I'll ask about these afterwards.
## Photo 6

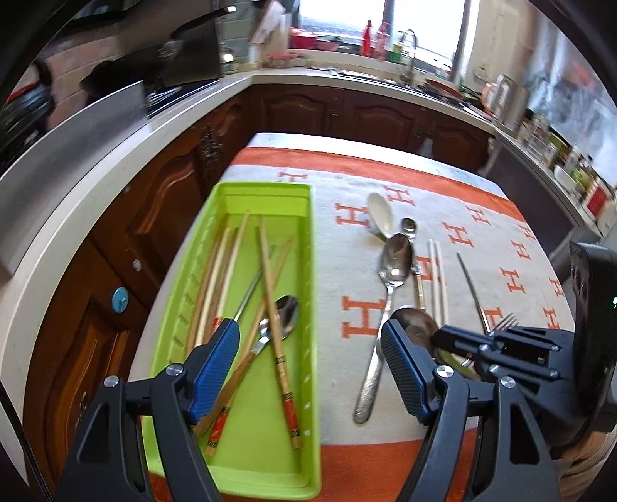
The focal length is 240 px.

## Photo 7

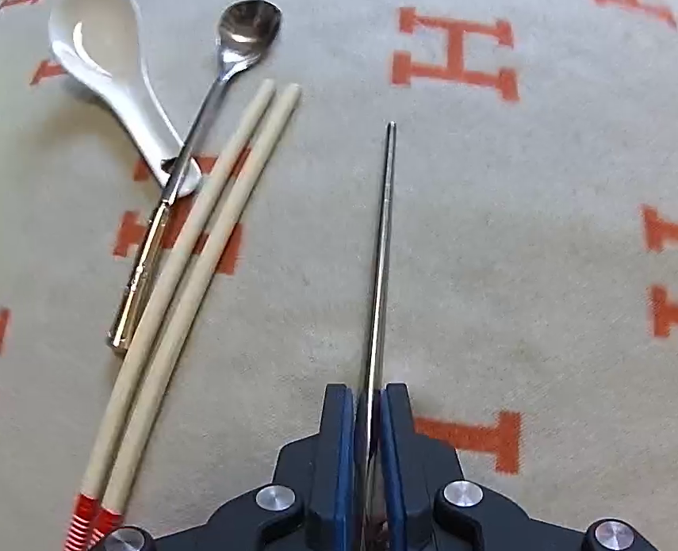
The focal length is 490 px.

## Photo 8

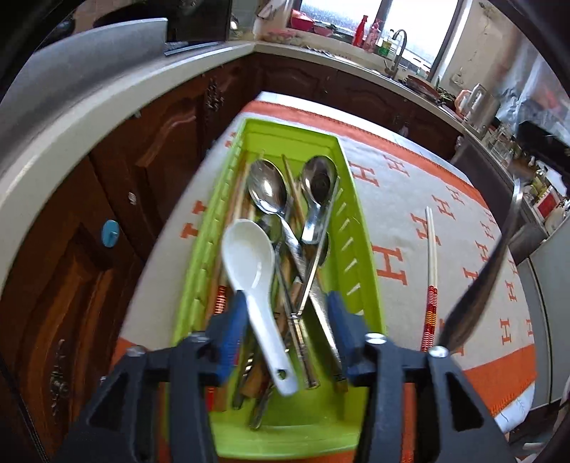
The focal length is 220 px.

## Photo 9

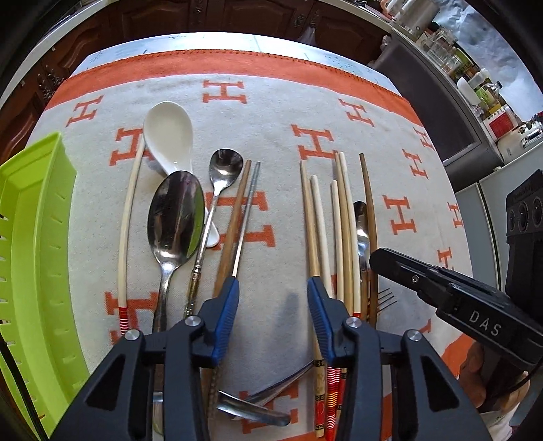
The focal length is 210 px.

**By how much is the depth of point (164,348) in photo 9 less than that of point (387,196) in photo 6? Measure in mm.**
290 mm.

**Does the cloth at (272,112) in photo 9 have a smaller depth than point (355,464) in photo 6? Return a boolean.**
False

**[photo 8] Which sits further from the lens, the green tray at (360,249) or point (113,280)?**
Point (113,280).

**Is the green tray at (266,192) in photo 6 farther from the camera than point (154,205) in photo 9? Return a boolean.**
True

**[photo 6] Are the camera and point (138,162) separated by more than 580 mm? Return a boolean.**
False

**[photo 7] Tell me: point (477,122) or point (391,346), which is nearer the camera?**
Point (391,346).

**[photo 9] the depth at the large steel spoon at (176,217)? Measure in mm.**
123 mm.

